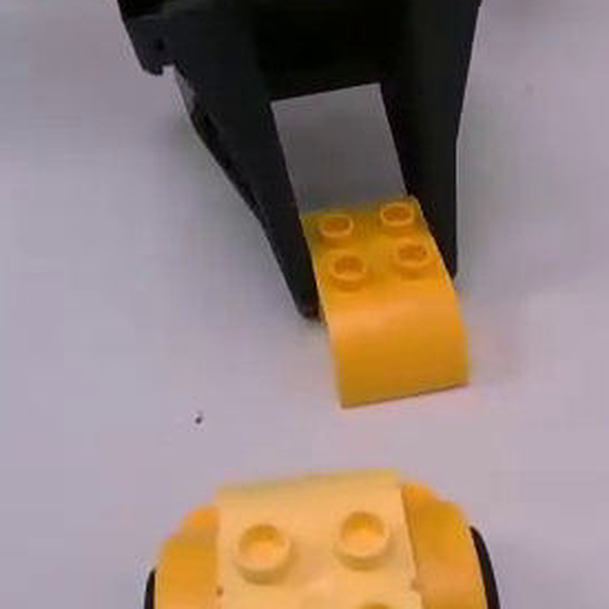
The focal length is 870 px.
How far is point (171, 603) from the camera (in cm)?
14.3
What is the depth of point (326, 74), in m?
0.249
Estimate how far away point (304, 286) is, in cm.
22.1
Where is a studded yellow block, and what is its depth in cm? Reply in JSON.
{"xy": [388, 304], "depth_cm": 20.6}
